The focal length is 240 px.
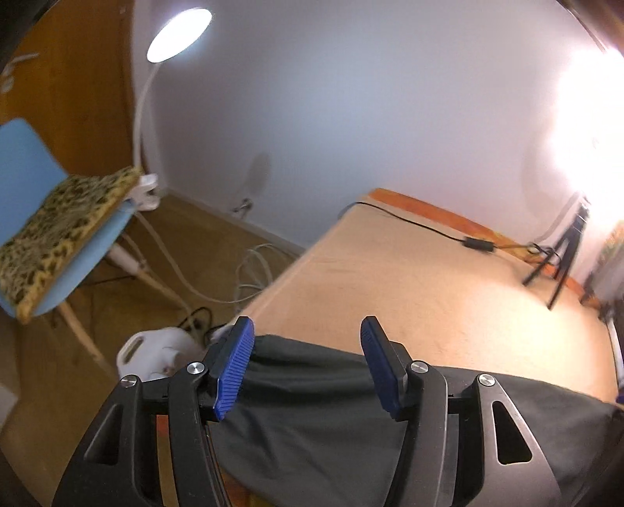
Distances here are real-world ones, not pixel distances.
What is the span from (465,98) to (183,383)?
559 millimetres

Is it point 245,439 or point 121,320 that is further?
point 121,320

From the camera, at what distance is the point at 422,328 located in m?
0.254

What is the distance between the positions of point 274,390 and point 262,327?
3.45 inches

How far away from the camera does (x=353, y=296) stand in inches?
11.56

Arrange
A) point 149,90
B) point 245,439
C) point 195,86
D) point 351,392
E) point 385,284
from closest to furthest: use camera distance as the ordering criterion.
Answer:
point 245,439 → point 351,392 → point 385,284 → point 195,86 → point 149,90

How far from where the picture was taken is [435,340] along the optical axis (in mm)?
240

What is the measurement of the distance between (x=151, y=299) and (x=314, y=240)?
59.8cm

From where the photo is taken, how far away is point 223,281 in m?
0.755

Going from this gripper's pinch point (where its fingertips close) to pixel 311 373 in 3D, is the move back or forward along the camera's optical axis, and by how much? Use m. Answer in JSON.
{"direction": "forward", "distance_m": 0.066}

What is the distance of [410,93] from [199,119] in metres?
0.764

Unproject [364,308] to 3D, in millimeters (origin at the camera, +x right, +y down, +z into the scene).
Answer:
(67, 59, 279)

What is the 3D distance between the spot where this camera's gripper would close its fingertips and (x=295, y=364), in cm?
9.5

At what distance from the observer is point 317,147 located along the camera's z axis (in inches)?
22.93

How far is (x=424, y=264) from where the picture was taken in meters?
0.338

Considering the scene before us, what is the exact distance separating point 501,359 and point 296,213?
26.67 inches

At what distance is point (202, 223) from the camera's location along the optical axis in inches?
38.88

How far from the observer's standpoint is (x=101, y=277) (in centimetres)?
72.3

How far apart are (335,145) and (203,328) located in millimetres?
611

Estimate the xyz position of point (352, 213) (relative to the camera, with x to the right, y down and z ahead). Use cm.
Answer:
(8.4, -8.7, 44.4)

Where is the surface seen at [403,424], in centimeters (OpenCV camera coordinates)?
(8.1, 14.1, 15.8)

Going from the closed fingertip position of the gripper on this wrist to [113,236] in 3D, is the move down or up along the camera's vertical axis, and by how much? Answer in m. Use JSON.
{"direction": "up", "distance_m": 0.074}

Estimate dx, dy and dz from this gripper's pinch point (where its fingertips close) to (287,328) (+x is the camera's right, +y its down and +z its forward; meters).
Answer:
(-0.023, 0.041, 0.124)

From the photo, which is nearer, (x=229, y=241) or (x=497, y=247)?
(x=497, y=247)

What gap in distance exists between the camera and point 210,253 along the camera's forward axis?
849mm

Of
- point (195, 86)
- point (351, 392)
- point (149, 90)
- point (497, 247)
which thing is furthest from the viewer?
point (149, 90)

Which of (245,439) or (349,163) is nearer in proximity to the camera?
(245,439)
